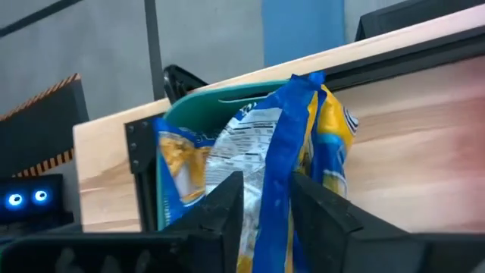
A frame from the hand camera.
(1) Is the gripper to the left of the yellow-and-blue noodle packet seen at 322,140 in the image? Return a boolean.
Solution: true
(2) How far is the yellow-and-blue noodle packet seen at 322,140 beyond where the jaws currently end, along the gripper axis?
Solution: Estimated 32 millimetres.
